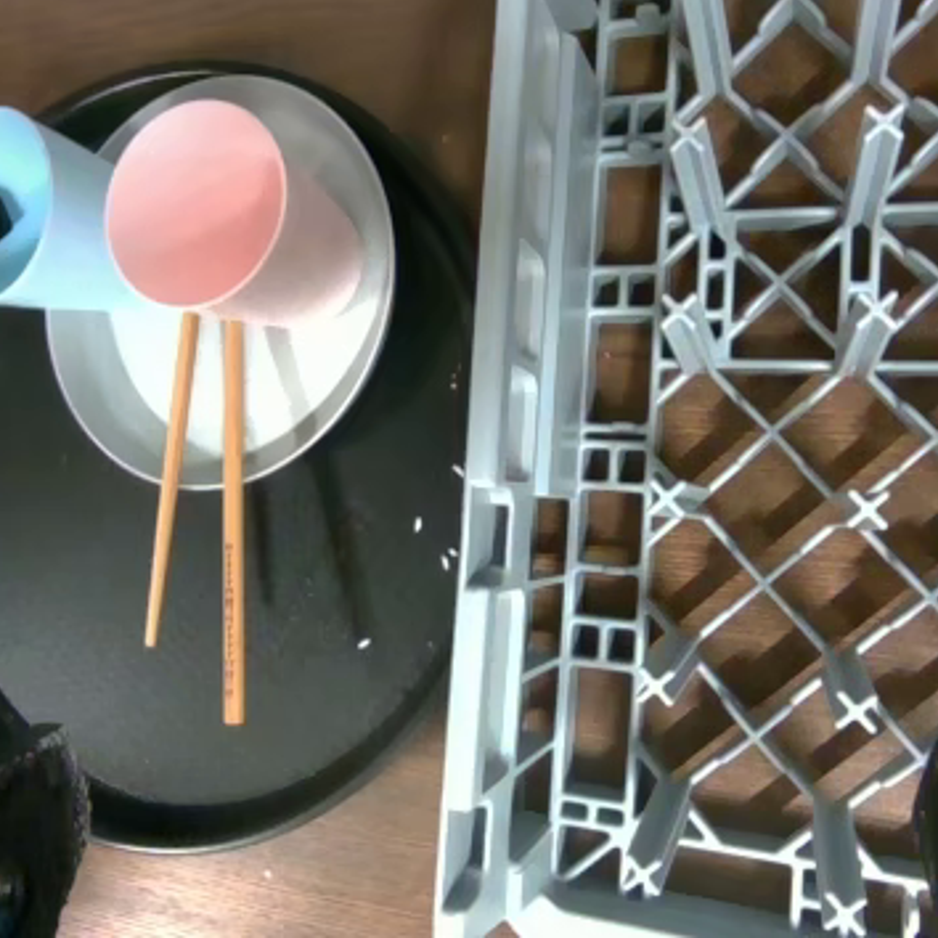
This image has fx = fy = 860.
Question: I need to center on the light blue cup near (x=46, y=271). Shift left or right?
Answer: left

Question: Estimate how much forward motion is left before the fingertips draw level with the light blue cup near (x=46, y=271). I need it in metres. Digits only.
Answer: 0.263

